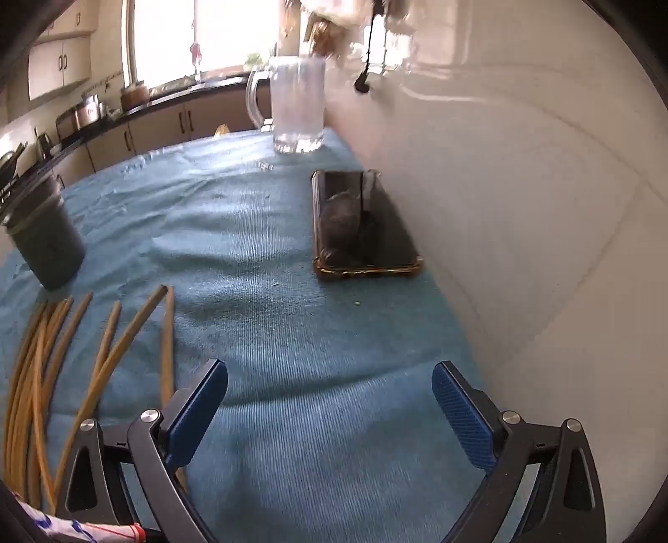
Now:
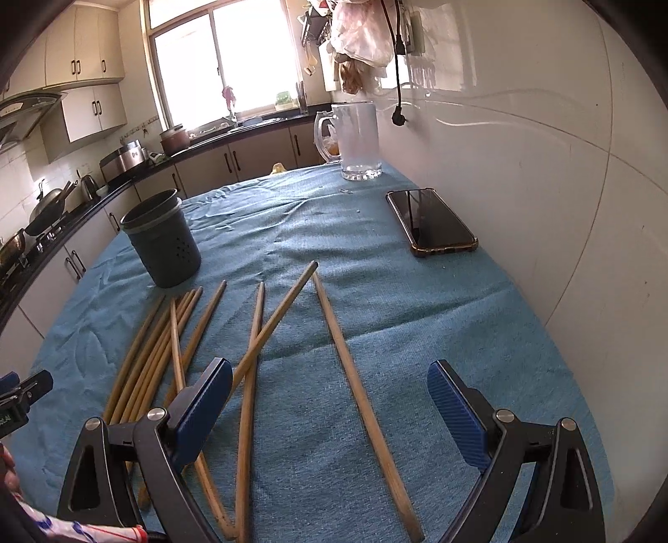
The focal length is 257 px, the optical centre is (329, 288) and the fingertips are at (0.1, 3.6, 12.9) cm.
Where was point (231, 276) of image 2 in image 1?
[99, 285]
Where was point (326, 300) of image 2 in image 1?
[170, 343]
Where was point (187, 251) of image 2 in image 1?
[63, 250]
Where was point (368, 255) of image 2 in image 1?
[250, 270]
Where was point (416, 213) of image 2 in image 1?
[342, 207]
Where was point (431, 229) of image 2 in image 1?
[356, 236]
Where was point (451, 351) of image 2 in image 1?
[324, 469]
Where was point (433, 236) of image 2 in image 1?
[355, 248]
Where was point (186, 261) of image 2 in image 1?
[63, 262]
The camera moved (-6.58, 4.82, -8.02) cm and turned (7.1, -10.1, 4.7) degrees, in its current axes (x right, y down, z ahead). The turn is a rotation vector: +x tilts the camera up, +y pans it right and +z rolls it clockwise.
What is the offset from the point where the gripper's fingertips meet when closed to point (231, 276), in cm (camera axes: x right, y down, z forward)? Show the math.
Same point in image 1: (99, 285)
Lens distortion: too large to triangulate
Estimated depth ≈ 27.3 cm
Right of the camera ≈ -10.9 cm
Down from the camera ≈ -1.4 cm
Offset = (right, down, depth) - fingertips = (-10.9, -1.4, 27.3) - (0.1, 3.6, 12.9) = (-11.0, -5.0, 14.4) cm
Between the fingers? no
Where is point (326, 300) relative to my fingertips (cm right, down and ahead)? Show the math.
Same point in image 1: (170, 343)
Lens distortion: too large to triangulate
Estimated depth ≈ 22.1 cm
Right of the camera = (x - centre x) × depth / focal length = (326 - 329) × 22.1 / 257 = -0.3 cm
Down from the camera = (y - centre y) × depth / focal length = (300 - 288) × 22.1 / 257 = 1.0 cm
Offset = (right, down, depth) - fingertips = (-0.3, 1.0, 22.1) - (0.1, 3.6, 12.9) = (-0.4, -2.6, 9.2) cm
Between the fingers? no
